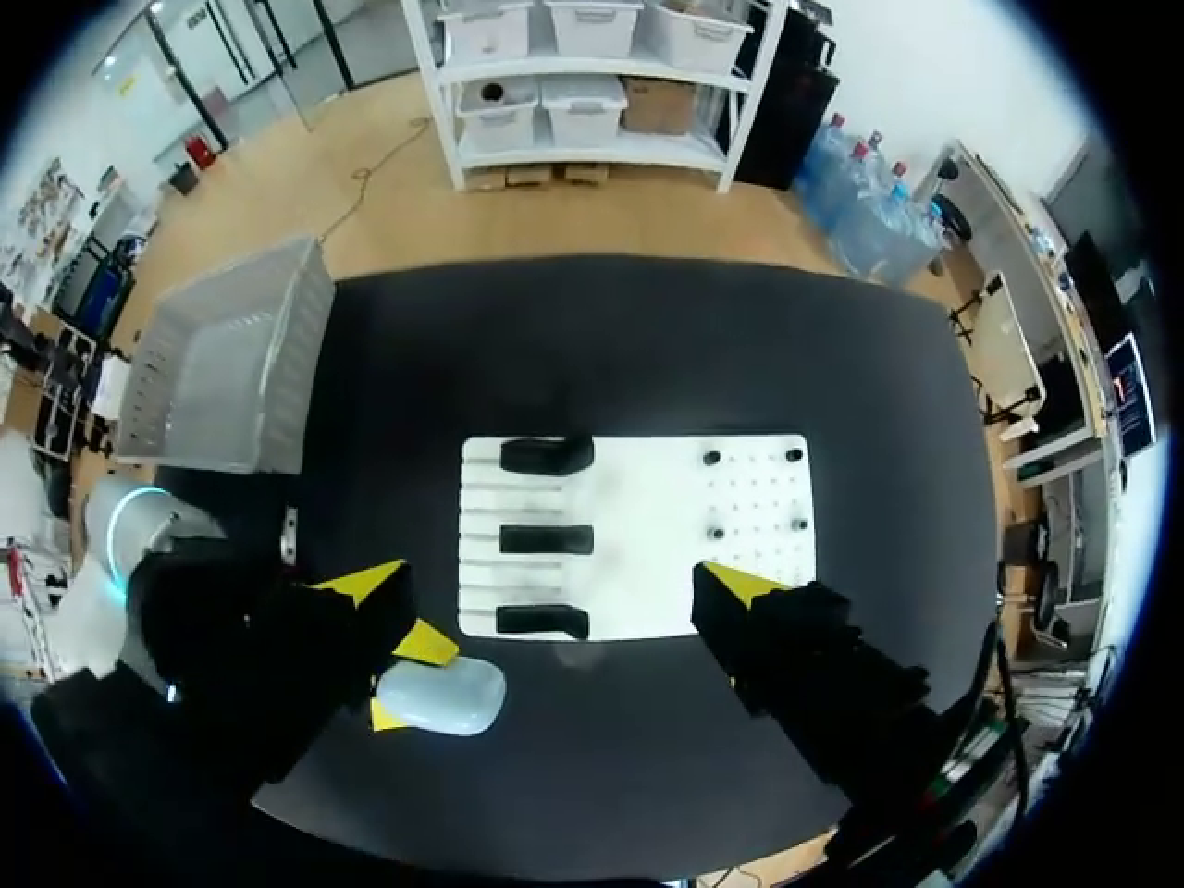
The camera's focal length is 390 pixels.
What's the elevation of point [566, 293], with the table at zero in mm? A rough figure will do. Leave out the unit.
0
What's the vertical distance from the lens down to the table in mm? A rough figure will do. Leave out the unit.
303
